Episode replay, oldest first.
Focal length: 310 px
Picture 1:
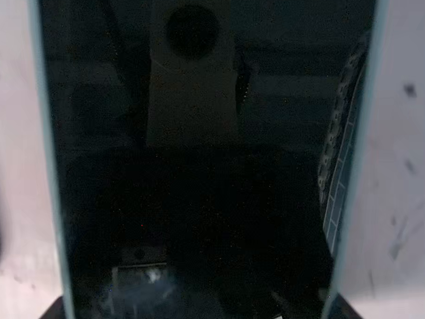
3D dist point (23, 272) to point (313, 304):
87 mm.
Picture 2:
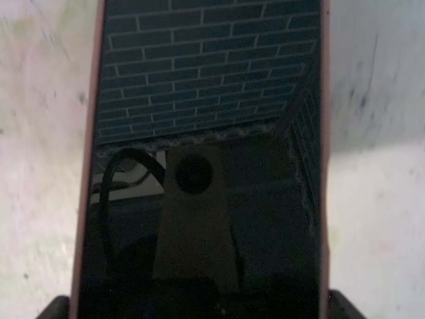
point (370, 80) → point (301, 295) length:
87 mm.
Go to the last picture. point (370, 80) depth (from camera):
133 mm.
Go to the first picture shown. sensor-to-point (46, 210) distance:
92 mm.
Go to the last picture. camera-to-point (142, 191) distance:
96 mm.
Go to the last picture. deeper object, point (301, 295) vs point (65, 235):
Point (65, 235).
